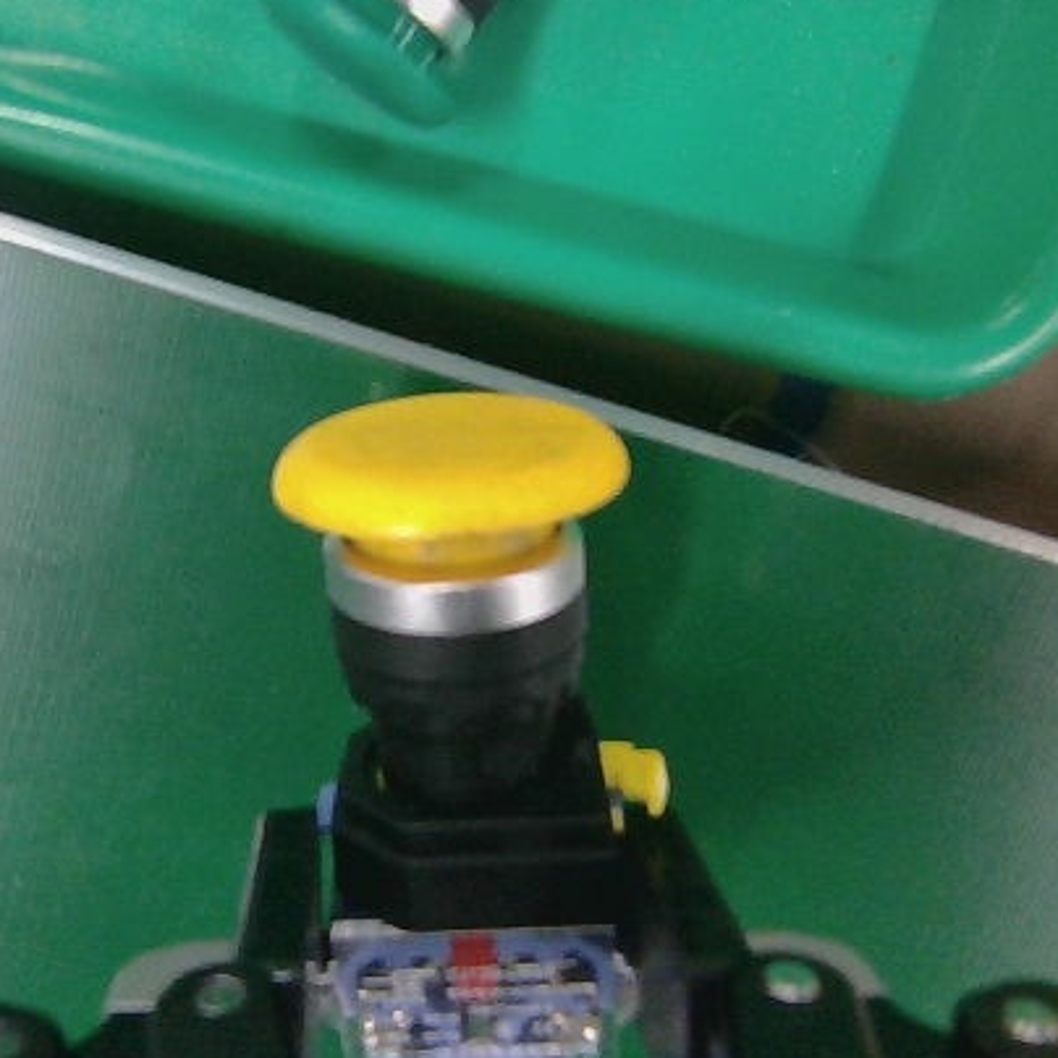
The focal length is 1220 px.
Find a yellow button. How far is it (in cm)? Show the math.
Location: (467, 480)
Opposite edges: (273, 480), (624, 480)
Apparent span = 624 - 273 = 351 px
Actual span ≈ 3.9 cm
Distance = focal length × actual span / apparent span = 1220 × 3.9 / 351 = 13.6 cm
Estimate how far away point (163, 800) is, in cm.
17.4
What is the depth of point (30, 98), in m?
0.20
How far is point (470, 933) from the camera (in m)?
0.14
